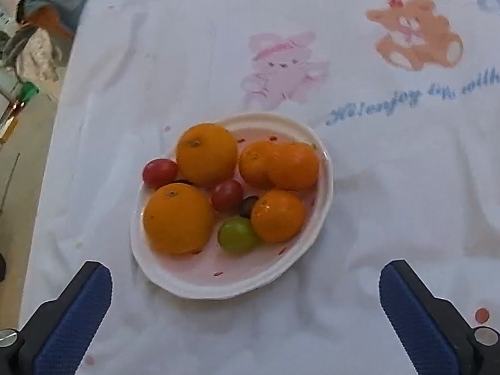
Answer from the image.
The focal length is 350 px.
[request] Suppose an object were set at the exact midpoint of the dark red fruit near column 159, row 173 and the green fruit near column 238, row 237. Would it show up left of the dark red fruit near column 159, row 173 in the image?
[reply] No.
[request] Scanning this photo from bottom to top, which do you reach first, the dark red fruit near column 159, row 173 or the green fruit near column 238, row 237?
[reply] The green fruit.
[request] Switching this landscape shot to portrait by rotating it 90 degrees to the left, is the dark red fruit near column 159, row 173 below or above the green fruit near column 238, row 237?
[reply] Below.
